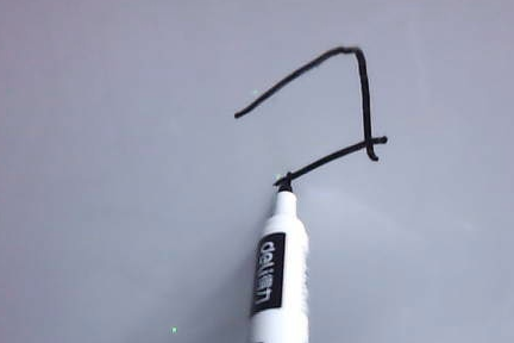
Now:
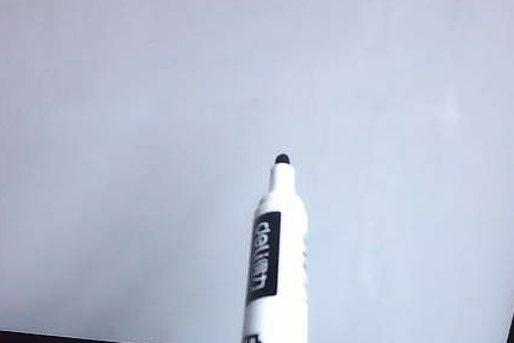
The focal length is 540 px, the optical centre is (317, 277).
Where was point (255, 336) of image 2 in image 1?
moved
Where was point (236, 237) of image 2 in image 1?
out of view
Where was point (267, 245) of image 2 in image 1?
moved
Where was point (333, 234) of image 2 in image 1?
out of view
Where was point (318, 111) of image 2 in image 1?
out of view
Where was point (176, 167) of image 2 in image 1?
out of view
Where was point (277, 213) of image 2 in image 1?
moved
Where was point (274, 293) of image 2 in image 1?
moved
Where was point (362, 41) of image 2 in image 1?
out of view
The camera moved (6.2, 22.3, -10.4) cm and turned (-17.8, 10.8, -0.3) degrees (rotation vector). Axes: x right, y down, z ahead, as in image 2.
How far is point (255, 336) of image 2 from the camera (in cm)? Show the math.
Match in image 1: it moved, so can't triangulate
Depth ≈ 11.8 cm
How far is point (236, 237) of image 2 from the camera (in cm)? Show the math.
Match in image 1: out of view, so can't triangulate
Depth ≈ 45.3 cm
